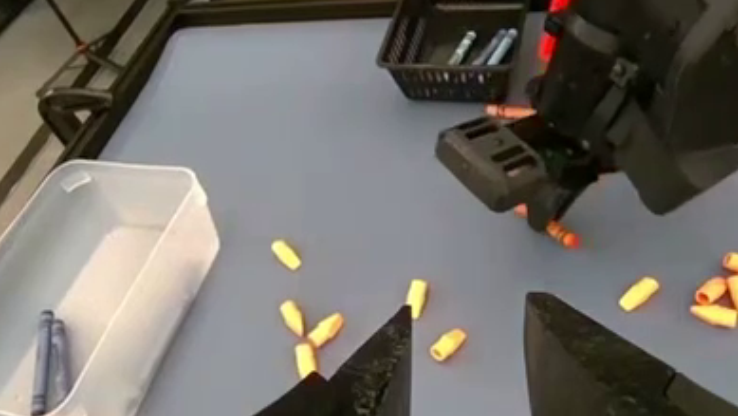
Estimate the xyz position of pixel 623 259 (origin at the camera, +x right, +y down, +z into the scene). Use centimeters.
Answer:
(16.4, 3.3, 38.8)

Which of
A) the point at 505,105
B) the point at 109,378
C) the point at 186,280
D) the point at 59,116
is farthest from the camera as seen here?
the point at 59,116

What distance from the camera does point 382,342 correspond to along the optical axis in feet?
0.277

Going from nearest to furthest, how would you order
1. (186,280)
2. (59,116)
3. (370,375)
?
1. (370,375)
2. (186,280)
3. (59,116)

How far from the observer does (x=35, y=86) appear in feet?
7.726

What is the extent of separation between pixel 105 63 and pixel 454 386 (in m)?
2.302

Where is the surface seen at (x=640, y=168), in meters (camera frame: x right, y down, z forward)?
(0.135, -0.020, 0.300)

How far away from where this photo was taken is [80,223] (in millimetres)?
487

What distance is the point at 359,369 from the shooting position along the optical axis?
0.075 meters

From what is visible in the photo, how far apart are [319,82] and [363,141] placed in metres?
0.097

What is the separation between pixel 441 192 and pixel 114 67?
2.138m

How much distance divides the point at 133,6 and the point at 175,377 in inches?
99.03

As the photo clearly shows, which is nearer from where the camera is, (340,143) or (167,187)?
(167,187)

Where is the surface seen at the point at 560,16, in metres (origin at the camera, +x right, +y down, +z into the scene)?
(0.098, -0.098, 0.311)

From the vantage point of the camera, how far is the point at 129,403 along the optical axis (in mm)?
388

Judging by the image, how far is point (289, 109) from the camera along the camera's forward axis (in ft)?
1.838

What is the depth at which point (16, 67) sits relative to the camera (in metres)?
2.468

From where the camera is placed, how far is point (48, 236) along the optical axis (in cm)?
46.6

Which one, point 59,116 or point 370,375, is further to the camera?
point 59,116

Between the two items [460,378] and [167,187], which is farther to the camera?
[167,187]

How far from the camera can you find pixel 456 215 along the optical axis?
44.1 centimetres

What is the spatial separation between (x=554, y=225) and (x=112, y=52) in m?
2.365

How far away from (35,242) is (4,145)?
1.989m
